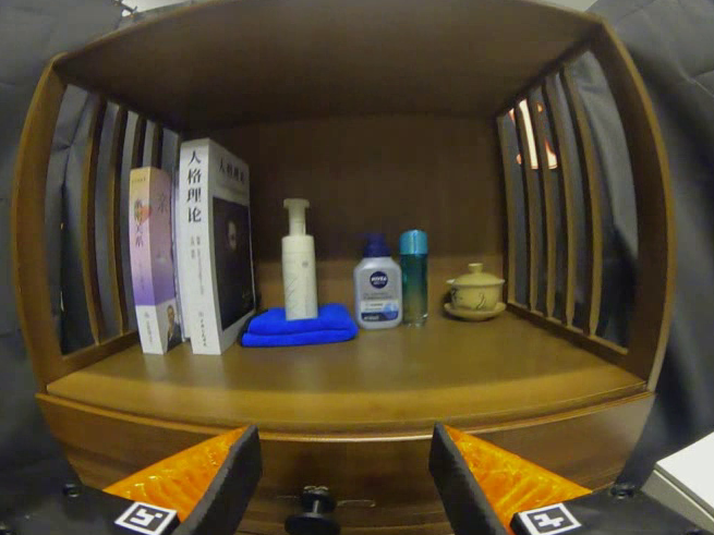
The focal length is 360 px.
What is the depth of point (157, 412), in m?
0.223
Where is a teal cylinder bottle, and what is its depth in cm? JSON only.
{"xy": [415, 275], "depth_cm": 44.9}
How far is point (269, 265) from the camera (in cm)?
54.6
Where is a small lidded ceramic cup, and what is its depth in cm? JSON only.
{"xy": [475, 292], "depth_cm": 44.8}
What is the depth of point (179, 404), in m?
0.239
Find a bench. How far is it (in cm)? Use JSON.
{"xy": [347, 375], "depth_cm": 30.2}
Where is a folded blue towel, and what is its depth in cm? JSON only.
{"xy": [300, 327], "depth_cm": 39.7}
